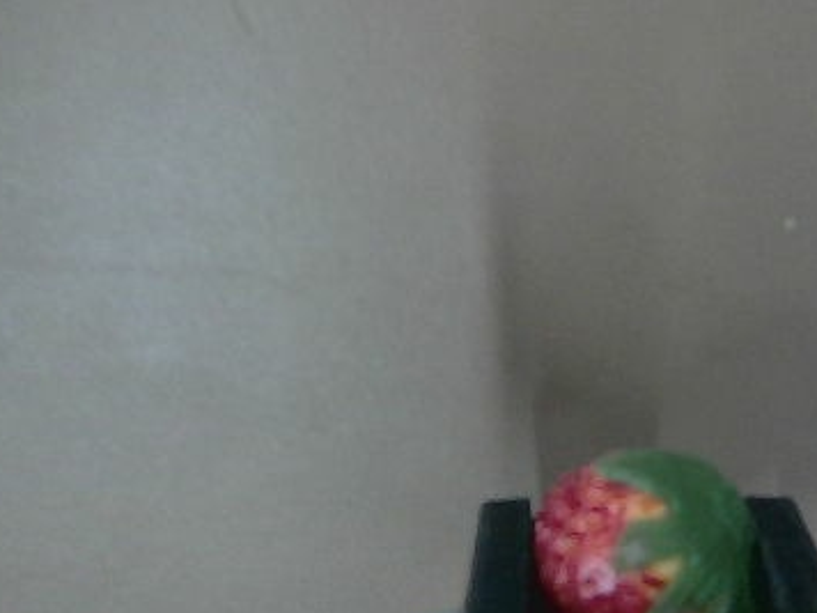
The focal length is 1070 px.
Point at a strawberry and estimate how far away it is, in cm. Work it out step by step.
Location: (641, 533)
Opposite edges: (540, 580), (749, 580)
Size in the image = 749 - 540 = 209 px
Real size: about 2.6 cm
Distance from the camera = focal length * real size / size in the image = 1070 * 2.6 / 209 = 13.3 cm
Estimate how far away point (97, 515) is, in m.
0.163
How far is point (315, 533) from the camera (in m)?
0.165
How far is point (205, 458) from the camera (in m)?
0.161
